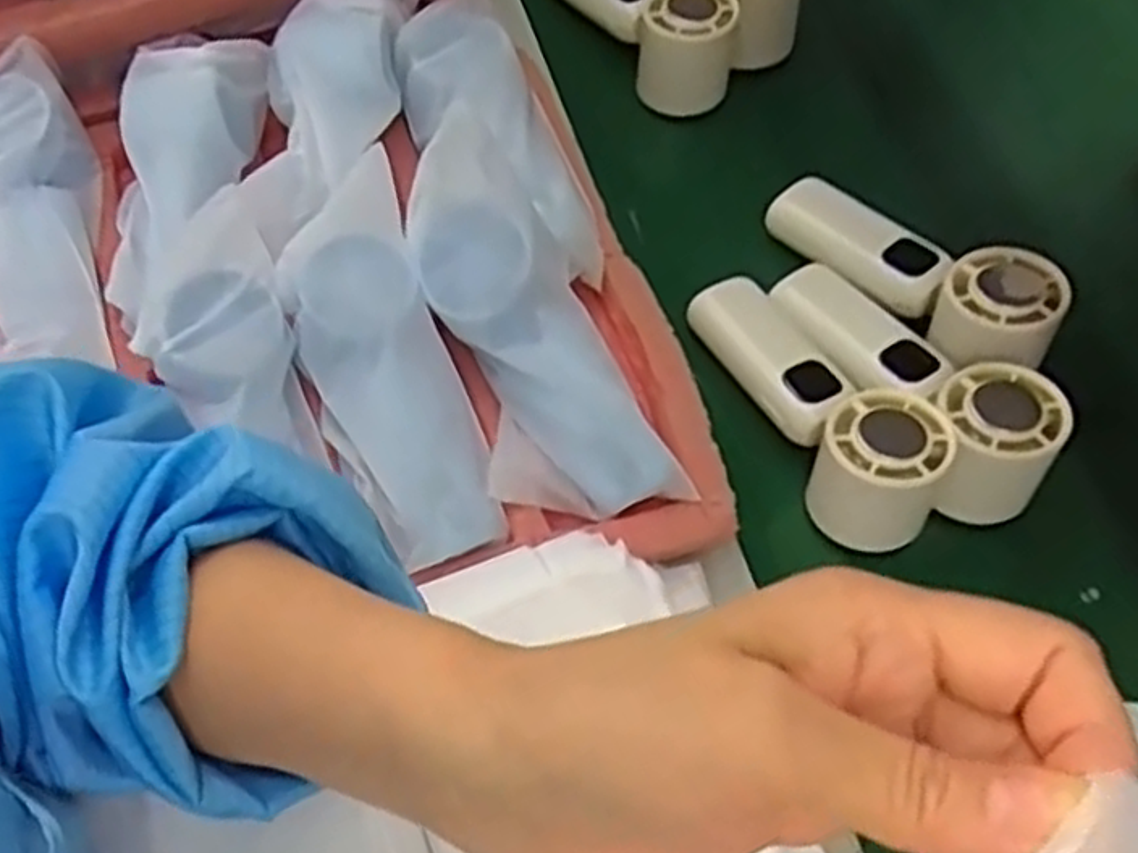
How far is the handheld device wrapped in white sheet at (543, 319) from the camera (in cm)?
46.7
